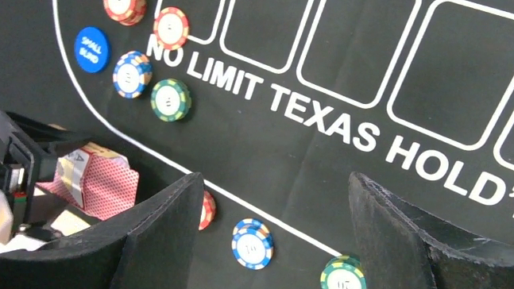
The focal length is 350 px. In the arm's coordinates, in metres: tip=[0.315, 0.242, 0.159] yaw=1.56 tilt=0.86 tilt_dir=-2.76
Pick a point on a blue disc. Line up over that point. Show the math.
Blue disc: pixel (91, 46)
Spot straight below the gripper: (346, 163)
Offset right in the picture ≈ -0.271 m
Offset up in the picture ≈ 0.117 m
Picture right, in the arm's axes = (cos(yaw), sin(yaw)) = (cos(1.56), sin(1.56)) = (0.011, 1.000)
Picture up, in the arm's axes = (-sin(yaw), cos(yaw)) = (-1.000, 0.011)
Move = offset right × picture right + offset up × picture up = -0.271 × (0.011, 1.000) + 0.117 × (-1.000, 0.011) = (-0.120, -0.270) m
New position = tip + move = (0.315, 0.242) + (-0.120, -0.270) = (0.195, -0.028) m
Distance to move = √((-0.120)² + (-0.270)²) = 0.295 m
Already lined up (within 0.02 m)? 0.295 ≥ 0.02, so no
